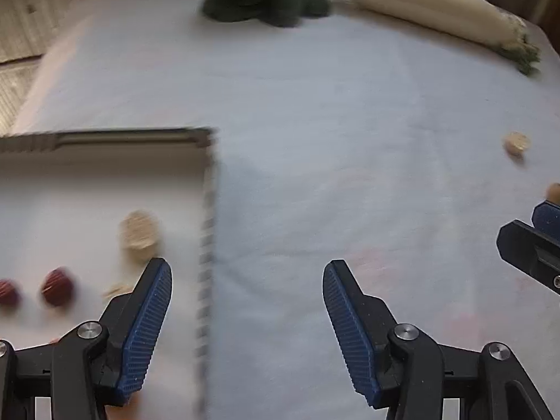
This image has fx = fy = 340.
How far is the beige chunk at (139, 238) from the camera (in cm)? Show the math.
Real span ≈ 3.3 cm
Endpoints: (139, 210), (139, 261)
Span in the image = 261 − 210 = 51 px
Depth = focal length × real span / span in the image = 340 × 3.3 / 51 = 22.0 cm
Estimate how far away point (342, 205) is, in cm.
23.8
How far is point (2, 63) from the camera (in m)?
0.687
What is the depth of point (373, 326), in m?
0.080
